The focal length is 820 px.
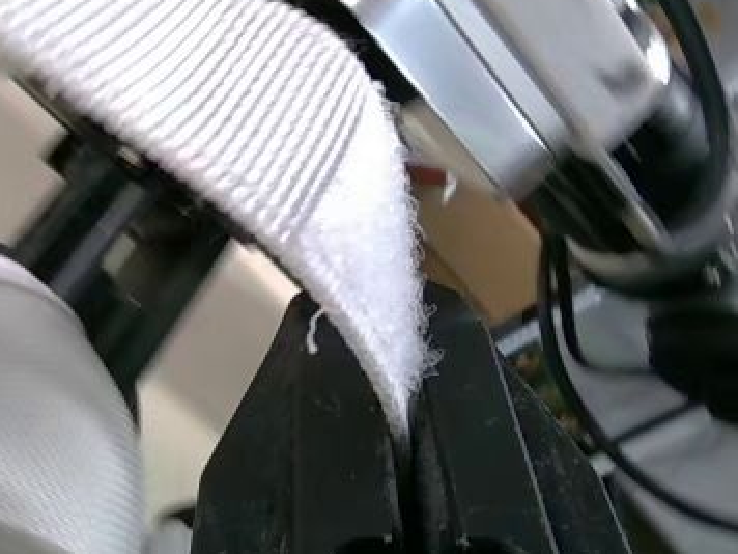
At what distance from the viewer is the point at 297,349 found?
0.241ft

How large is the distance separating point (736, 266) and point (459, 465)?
0.22 metres

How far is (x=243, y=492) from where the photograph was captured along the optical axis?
0.06 meters

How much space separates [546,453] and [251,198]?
31 mm

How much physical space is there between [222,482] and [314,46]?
0.04 m

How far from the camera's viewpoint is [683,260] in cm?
24.7

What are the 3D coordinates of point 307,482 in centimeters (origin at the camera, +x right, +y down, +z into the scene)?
(-0.5, 1.5, 6.2)

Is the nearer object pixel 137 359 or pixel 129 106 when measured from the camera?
pixel 129 106

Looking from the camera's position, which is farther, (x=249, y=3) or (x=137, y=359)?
(x=137, y=359)

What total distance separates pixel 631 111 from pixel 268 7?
7.5 centimetres

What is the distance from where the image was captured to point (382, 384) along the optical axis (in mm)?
68

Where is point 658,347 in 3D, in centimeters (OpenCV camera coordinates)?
(9.6, 2.3, 28.4)

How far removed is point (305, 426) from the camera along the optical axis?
0.214 feet

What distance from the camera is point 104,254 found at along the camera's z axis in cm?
13.5

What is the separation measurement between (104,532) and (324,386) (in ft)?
0.19

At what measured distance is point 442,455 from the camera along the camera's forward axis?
64 millimetres

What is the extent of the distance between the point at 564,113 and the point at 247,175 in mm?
71

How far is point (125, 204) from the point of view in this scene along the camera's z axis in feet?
0.46

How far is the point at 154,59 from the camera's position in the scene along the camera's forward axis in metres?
0.06

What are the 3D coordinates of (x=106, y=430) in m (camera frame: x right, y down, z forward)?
(-0.037, 0.022, 0.114)

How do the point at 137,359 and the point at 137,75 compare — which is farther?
the point at 137,359
